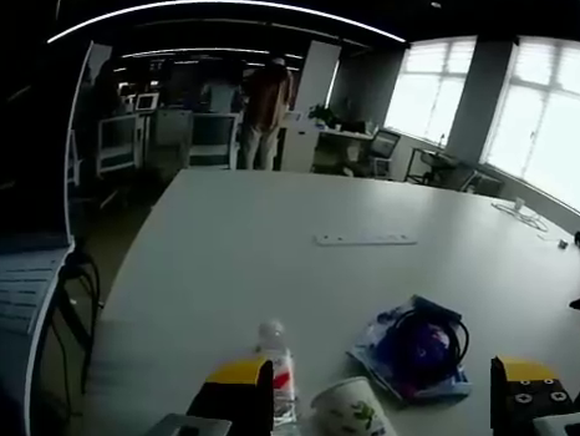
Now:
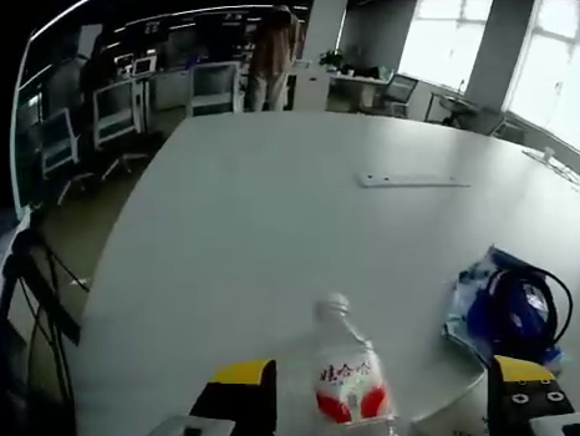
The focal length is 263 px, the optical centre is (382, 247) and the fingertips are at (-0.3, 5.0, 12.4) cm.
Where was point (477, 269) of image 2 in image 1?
[396, 312]
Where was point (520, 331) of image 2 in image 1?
[423, 360]
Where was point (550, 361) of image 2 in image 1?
[456, 385]
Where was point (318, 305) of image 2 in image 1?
[261, 326]
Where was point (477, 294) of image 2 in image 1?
[387, 331]
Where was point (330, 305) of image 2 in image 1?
[270, 327]
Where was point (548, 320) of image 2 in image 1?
[449, 352]
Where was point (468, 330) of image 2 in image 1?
[374, 356]
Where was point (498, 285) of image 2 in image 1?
[403, 324]
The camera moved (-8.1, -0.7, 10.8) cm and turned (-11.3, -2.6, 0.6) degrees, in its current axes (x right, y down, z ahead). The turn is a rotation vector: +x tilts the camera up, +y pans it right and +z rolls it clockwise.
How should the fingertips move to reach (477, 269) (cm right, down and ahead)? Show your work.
Same point in image 1: (396, 312)
Lens distortion: small
Corrected for the turn = (396, 312) rotated by (11.3, 2.6, -0.6) degrees = (408, 259)
Disparity in x = 408 − 477 = -69 px
Pixels from centre = 408 − 382 = 26 px
Depth = (focal length × move right − pixels from centre × move ahead) ÷ disparity = (263 × (-8.1) − 26 × 10.8) ÷ (-69) = (-2130.3 − 280.8) ÷ (-69) = -2411.1 ÷ (-69) = 34.9 cm
Right of the camera ≈ 13.2 cm
Down from the camera ≈ 3.1 cm
From the fingertips = (right, down, depth) − fingertips = (13.2, 3.1, 34.9) − (-0.3, 5.0, 12.4) = (13.5, -1.9, 22.5) cm
Would the fingertips close on that exact spot? no
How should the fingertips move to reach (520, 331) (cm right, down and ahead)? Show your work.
Same point in image 1: (423, 360)
Lens distortion: too large to triangulate
Depth by eye ≈ 25.4 cm
Right of the camera ≈ 15.5 cm
Down from the camera ≈ 9.5 cm
From the fingertips = (right, down, depth) − fingertips = (15.5, 9.5, 25.4) − (-0.3, 5.0, 12.4) = (15.8, 4.5, 13.0) cm
Would the fingertips close on that exact spot? no
